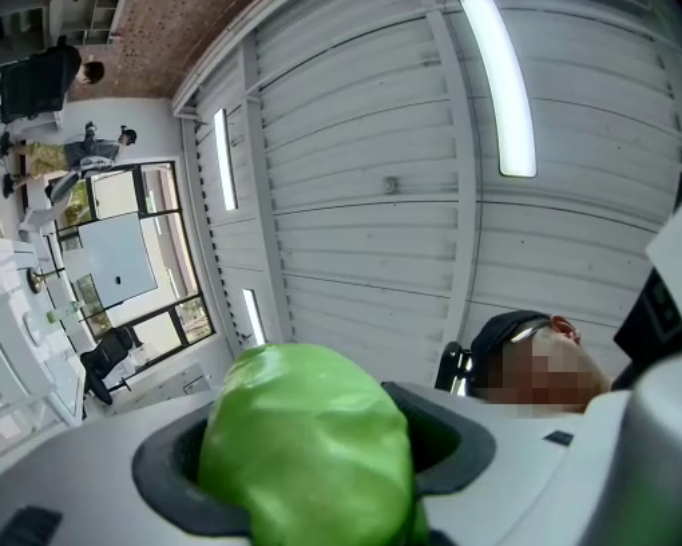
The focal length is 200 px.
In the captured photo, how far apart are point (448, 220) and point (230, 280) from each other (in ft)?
10.783

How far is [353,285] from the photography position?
1.940 meters

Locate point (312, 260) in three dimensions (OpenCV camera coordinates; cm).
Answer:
(-30.0, -13.6, 210.7)

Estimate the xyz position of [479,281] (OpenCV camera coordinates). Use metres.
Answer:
(1.017, 0.048, 1.364)

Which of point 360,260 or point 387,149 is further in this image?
point 360,260

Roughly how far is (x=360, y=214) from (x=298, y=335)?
178.0 centimetres

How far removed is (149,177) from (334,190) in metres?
3.327

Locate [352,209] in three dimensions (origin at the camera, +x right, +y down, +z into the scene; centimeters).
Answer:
(10.3, -54.5, 171.2)

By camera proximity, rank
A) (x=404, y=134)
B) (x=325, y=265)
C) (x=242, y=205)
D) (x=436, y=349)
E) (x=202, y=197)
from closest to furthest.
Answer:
(x=404, y=134) < (x=436, y=349) < (x=325, y=265) < (x=242, y=205) < (x=202, y=197)

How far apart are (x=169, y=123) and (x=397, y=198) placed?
3.916m

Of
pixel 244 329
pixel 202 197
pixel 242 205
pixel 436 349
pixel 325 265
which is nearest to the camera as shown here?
pixel 436 349

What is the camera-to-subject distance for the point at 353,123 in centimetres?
147.1

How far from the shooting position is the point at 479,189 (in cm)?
120.4

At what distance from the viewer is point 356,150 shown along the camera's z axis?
153.8cm

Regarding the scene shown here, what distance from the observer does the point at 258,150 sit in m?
1.900

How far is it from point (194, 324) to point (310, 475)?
172.98 inches

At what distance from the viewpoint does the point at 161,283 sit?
2728 millimetres

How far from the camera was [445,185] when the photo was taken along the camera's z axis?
130.8 cm

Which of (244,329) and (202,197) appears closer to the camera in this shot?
(202,197)

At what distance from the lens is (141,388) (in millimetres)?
1962

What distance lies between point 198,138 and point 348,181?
3.034 meters

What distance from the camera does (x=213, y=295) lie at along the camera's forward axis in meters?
3.354

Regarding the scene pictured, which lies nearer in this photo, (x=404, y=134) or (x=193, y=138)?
(x=404, y=134)
